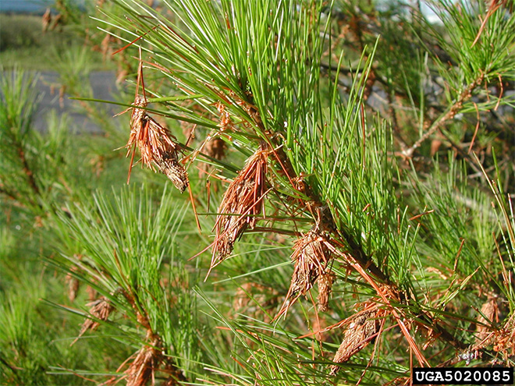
The camera is separated from the brown stem seen at x=445, y=116 by 41.1 cm.
The brown stem seen at x=445, y=116 has a width of 0.4 cm.
